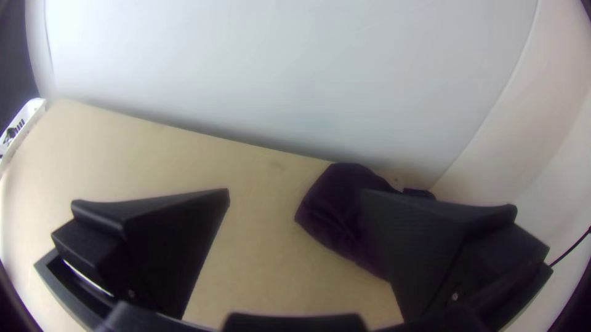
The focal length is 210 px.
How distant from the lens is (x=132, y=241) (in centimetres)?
3.9

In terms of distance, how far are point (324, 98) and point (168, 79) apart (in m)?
0.419

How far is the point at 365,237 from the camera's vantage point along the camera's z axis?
29.4 centimetres

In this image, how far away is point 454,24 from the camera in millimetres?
322

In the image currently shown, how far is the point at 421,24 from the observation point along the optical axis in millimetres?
344

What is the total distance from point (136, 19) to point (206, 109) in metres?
0.338

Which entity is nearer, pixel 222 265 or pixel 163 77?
pixel 222 265

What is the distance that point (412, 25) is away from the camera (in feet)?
1.148

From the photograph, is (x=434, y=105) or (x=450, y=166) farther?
(x=450, y=166)

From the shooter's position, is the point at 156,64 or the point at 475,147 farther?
the point at 475,147

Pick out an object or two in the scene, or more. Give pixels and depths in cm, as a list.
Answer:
- dark purple cloth (330, 212): 32.7 cm

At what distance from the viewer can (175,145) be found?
0.411 m

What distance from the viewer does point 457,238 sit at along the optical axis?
40 millimetres

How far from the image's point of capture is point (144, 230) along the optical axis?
45 millimetres

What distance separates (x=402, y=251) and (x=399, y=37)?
0.445m

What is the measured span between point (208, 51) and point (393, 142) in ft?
1.818

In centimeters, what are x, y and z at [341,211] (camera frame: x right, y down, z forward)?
(7.4, 11.4, 32.4)

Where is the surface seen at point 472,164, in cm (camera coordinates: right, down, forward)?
(60.9, 8.1, 53.8)
